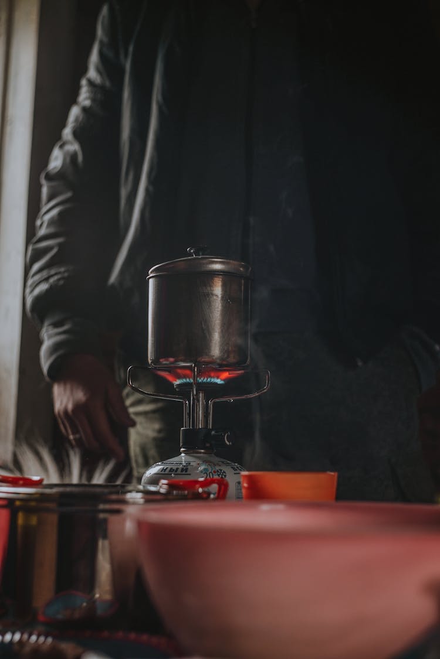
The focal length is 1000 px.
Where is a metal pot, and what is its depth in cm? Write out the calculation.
Position in the image: (199, 311)
Endpoints: (193, 362), (202, 248)
Apparent size = √((202 - 193)² + (362 - 248)²) = 114 px
Physical size ≈ 13.4 cm
Distance from the camera = focal length × physical size / apparent size = 1000 × 13.4 / 114 = 117.5 cm
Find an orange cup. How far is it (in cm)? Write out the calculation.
Position in the image: (290, 485)
Endpoints: (242, 484), (335, 485)
Apparent size = √((335 - 242)² + (485 - 484)²) = 93 px
Physical size ≈ 8.0 cm
Distance from the camera = focal length × physical size / apparent size = 1000 × 8.0 / 93 = 86.0 cm
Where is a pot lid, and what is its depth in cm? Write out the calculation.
Position in the image: (201, 265)
Endpoints: (154, 266), (249, 265)
Apparent size = √((249 - 154)² + (266 - 265)²) = 95 px
Physical size ≈ 11.1 cm
Distance from the camera = focal length × physical size / apparent size = 1000 × 11.1 / 95 = 116.8 cm
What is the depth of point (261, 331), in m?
1.67
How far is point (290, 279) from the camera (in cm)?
170.6
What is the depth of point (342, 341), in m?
1.66
